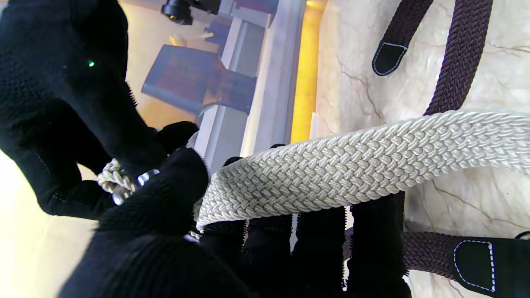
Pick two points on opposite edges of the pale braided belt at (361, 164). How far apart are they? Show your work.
Real size ≈ 3.1 cm
Opposite edges: (356, 131), (368, 200)
Size in the image = √((368 - 356)² + (200 - 131)²) = 70 px
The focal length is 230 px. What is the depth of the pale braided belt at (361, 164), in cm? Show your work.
Depth = focal length · real size / size in the image = 230 · 3.1 / 70 = 10.2 cm
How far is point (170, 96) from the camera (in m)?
0.522
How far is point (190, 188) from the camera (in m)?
0.076
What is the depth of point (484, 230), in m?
0.148
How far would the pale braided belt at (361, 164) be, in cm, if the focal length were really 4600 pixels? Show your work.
Depth = focal length · real size / size in the image = 4600 · 3.1 / 70 = 203.7 cm
